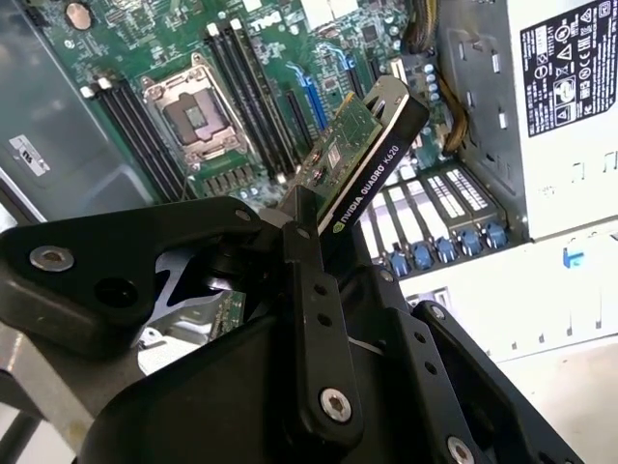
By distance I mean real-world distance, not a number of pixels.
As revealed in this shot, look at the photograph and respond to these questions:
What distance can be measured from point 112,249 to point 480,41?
0.887 ft

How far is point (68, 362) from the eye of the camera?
2.53 inches

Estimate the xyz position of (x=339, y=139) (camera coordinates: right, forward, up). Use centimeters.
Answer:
(1.3, 15.9, 3.8)

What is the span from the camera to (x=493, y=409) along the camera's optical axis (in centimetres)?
8.6

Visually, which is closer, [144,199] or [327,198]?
[327,198]

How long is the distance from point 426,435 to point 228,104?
349 mm

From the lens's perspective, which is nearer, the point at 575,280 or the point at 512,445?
the point at 512,445

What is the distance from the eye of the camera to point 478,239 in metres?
0.311

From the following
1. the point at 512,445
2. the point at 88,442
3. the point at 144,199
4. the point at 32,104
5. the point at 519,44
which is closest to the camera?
the point at 88,442

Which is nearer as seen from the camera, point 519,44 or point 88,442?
point 88,442

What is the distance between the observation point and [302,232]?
0.386ft

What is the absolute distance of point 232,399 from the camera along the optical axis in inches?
2.58

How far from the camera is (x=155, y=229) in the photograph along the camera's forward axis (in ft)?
0.288

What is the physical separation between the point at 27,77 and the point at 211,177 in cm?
17.6

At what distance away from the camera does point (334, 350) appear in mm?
76

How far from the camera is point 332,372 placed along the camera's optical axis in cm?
7.1

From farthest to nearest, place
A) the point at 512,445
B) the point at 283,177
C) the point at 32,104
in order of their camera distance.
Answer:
the point at 283,177, the point at 32,104, the point at 512,445

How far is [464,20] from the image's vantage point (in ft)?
0.882

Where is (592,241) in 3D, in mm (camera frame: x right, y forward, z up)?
(208, 277, -7)

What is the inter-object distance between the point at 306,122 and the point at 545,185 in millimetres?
217

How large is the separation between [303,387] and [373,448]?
1.6cm

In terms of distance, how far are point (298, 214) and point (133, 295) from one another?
68mm

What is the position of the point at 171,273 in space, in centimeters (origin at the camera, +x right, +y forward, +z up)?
(-3.4, 9.5, -1.0)
